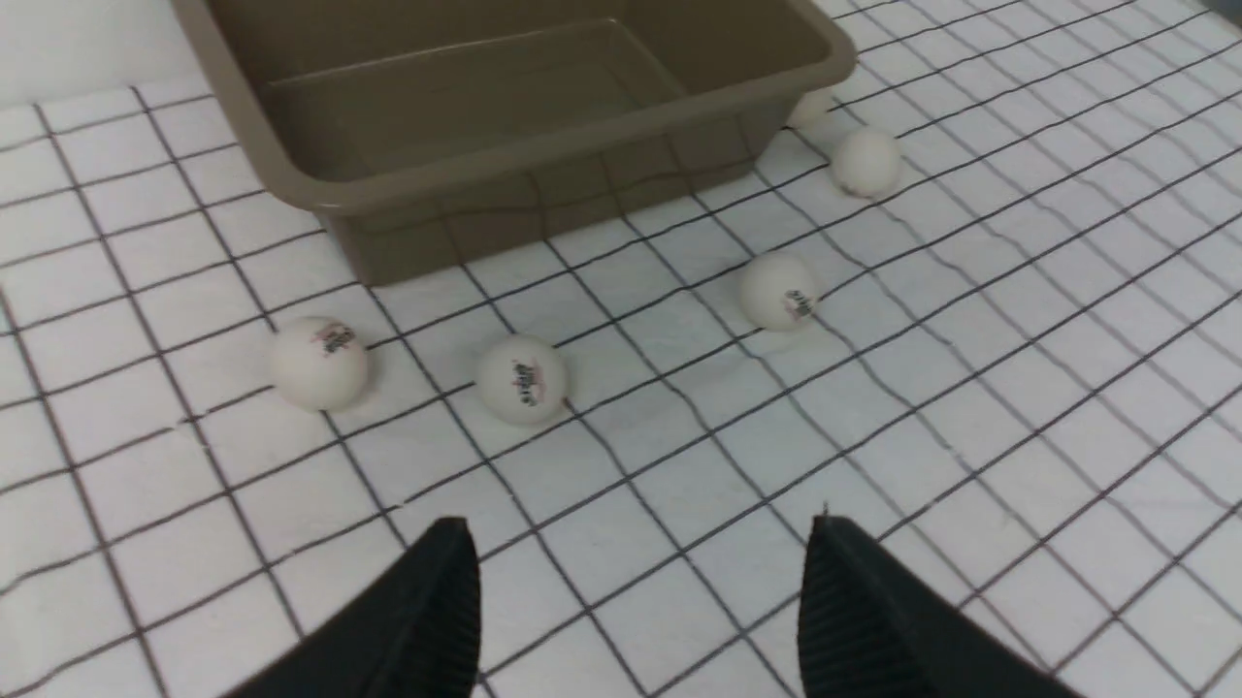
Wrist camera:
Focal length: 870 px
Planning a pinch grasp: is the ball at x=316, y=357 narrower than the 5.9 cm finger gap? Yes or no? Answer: yes
